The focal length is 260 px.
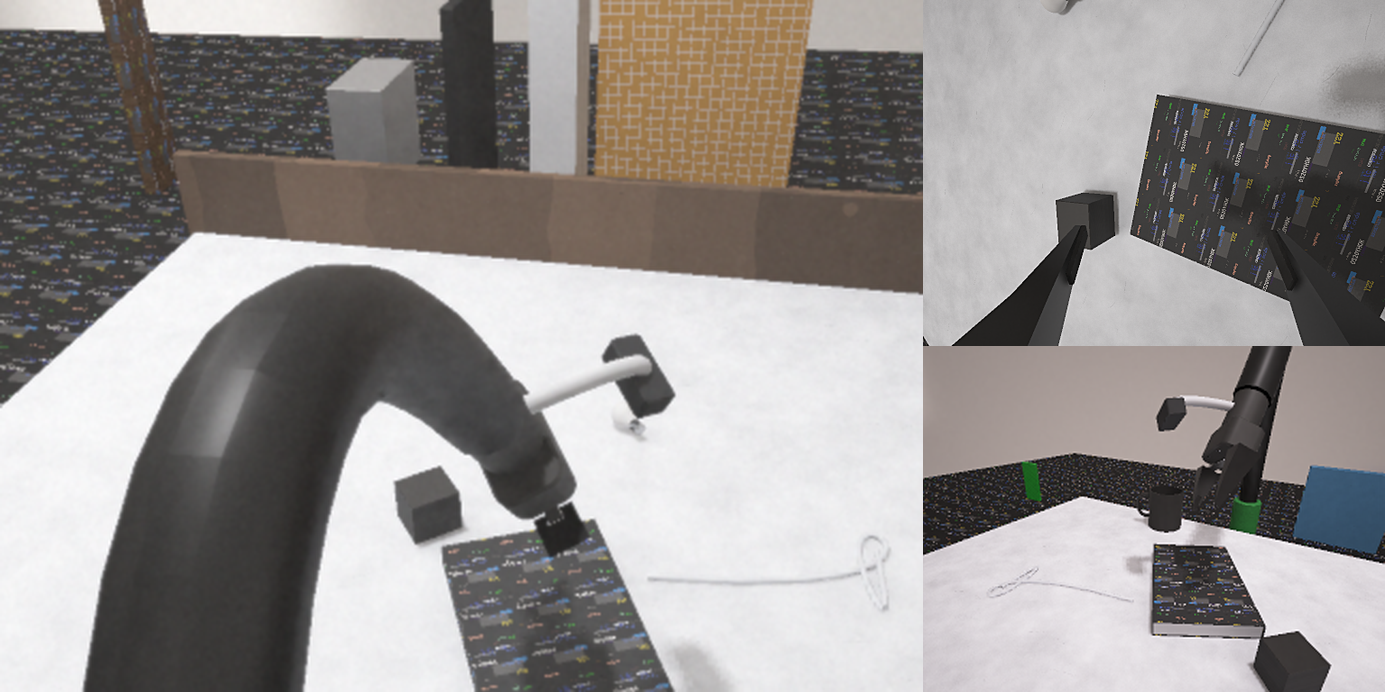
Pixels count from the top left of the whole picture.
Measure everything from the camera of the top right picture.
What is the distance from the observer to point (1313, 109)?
227 mm

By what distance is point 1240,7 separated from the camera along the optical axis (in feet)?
0.792

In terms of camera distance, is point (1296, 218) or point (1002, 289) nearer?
point (1296, 218)

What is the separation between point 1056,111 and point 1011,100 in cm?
8.7

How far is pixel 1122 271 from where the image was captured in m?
0.336

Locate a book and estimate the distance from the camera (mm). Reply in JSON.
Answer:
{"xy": [1261, 188], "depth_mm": 230}

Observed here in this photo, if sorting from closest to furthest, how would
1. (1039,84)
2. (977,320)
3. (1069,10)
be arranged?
(1069,10), (1039,84), (977,320)

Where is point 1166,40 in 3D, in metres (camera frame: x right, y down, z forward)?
(0.013, -0.138, 0.275)

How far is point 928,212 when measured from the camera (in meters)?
0.523

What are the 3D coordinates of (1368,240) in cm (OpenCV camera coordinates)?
(16.5, 5.2, 20.2)

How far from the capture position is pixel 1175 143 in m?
0.259

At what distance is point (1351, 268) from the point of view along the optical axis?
20.9 cm

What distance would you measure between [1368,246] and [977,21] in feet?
1.802

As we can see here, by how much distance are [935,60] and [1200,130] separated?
48.8 cm

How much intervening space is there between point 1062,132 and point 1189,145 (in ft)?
0.610

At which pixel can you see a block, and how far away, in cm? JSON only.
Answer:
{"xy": [1088, 215], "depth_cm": 28.5}

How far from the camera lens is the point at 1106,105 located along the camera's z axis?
12.41 inches

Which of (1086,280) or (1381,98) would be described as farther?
(1086,280)

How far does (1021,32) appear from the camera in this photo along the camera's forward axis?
35.9cm
